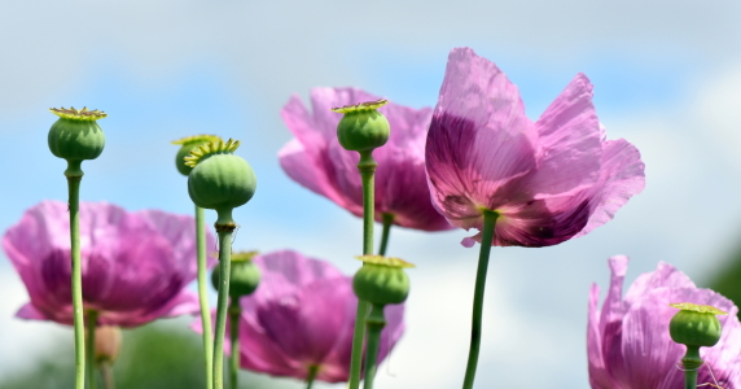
Question: Say the depth of the green seed pod located at (x=219, y=179).
Answer: Approximately 773 mm.

Question: Please give distance of pixel (x=298, y=121) from the green seed pod located at (x=219, y=179).
Answer: Approximately 324 mm.

Question: In this picture, how far from the camera is the purple poppy flower located at (x=524, y=160)?
Answer: Approximately 860 mm.

Question: i need the depth for pixel (x=483, y=118)
Answer: Approximately 861 mm.

Question: Is pixel (x=298, y=121) nearer to the point the photo was taken from than pixel (x=570, y=219)? (Y/N)
Answer: N.

